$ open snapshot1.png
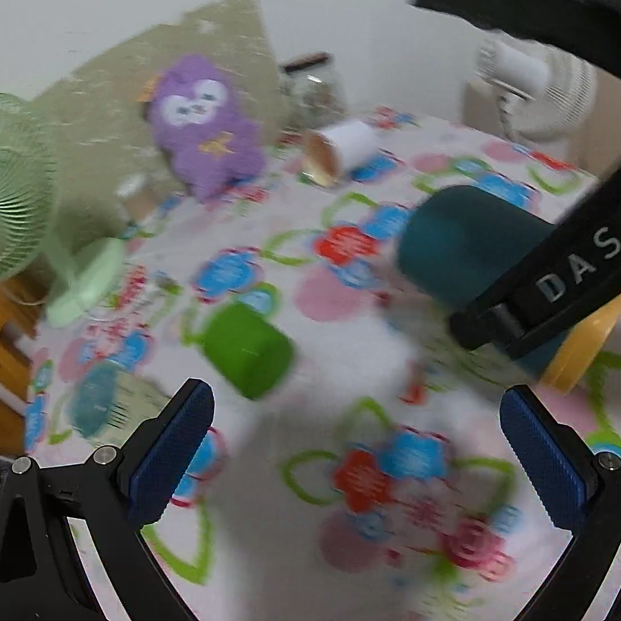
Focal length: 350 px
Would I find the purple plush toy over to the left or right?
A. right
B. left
B
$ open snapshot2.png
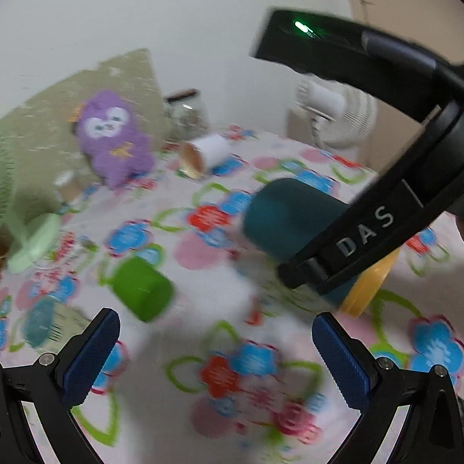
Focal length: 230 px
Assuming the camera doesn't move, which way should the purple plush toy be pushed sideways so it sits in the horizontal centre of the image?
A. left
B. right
B
